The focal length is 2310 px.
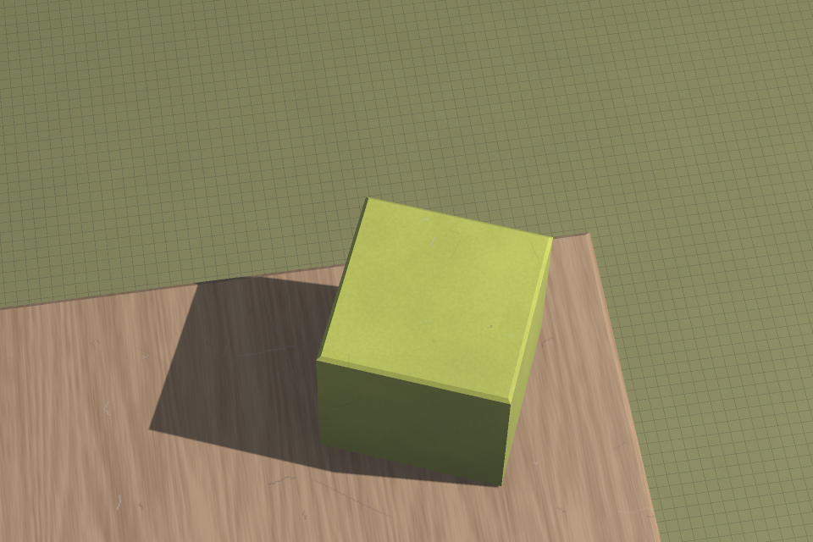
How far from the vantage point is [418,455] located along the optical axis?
64.0 centimetres

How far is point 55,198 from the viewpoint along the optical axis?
1.66 metres

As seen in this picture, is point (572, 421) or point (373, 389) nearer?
point (373, 389)

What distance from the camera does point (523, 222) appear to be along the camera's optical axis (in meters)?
1.66

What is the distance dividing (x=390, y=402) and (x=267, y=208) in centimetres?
104.8

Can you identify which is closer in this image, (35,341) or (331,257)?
(35,341)

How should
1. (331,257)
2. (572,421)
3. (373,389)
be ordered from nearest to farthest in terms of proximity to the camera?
(373,389) → (572,421) → (331,257)

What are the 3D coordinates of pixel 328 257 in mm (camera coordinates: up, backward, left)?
(9, -1638, 56)

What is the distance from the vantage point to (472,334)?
2.001 feet

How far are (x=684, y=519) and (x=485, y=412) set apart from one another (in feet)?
3.13

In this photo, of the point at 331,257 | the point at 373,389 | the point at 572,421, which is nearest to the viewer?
the point at 373,389

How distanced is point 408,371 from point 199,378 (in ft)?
0.27

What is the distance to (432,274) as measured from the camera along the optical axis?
24.38 inches

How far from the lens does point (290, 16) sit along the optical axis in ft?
5.72

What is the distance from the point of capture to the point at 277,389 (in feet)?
2.17

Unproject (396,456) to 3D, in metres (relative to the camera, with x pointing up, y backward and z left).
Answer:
(-0.052, -0.645, 0.003)

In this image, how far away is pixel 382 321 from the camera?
2.007 feet

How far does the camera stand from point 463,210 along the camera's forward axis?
1.66 meters

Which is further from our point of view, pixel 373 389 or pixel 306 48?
pixel 306 48

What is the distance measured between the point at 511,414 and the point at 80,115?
3.696ft

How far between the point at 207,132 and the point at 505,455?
1.09 metres

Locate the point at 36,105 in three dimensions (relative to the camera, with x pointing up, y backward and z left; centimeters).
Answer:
(12.2, -170.1, 27.2)
